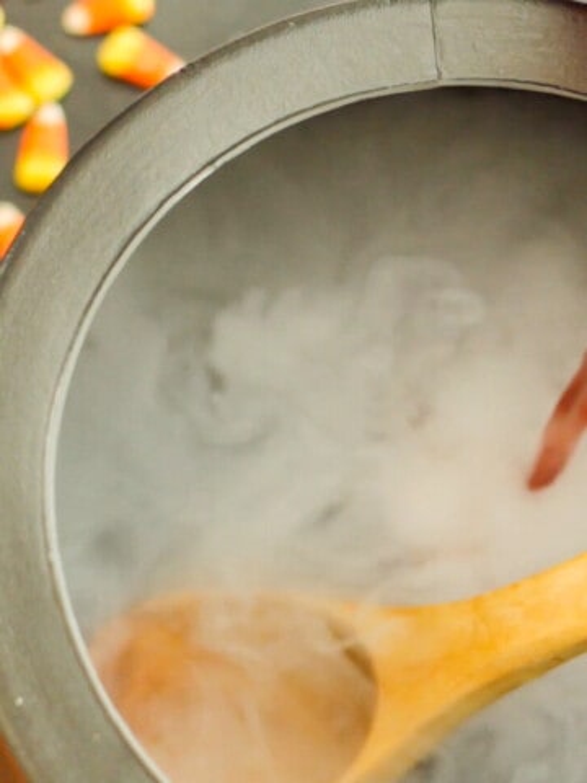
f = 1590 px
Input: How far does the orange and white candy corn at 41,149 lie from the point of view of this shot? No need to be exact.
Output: 36 centimeters
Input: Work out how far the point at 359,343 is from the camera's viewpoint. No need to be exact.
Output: 35 centimeters
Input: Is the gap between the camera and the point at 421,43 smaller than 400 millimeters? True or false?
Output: true
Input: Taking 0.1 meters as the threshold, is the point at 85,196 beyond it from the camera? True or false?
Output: true
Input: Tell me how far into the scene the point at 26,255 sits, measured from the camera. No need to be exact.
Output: 28 centimeters
